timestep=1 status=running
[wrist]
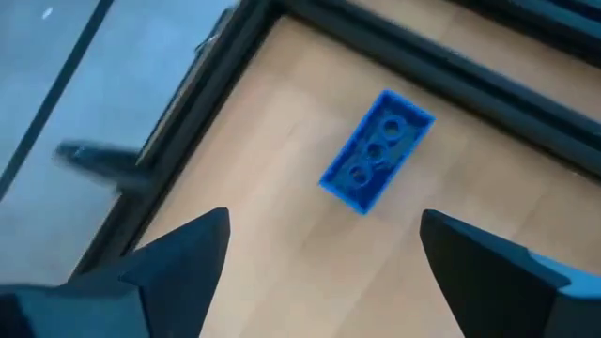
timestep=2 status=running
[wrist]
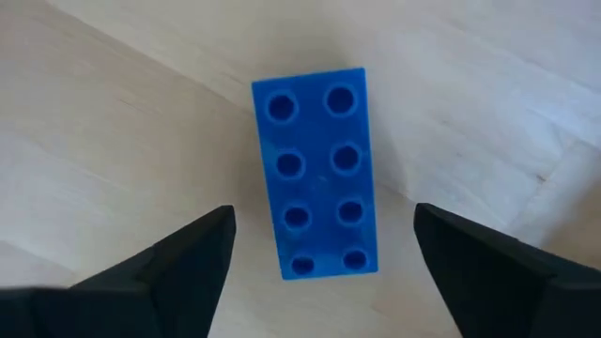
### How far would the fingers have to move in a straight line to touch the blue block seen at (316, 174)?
Roughly 29 millimeters

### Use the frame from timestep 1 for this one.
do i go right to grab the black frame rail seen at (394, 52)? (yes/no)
Yes

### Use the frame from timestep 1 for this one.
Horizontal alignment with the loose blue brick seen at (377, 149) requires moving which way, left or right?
Right

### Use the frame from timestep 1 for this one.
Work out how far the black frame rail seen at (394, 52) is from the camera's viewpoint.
Roughly 187 millimeters

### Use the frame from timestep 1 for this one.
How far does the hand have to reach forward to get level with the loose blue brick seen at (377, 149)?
Roughly 69 millimeters

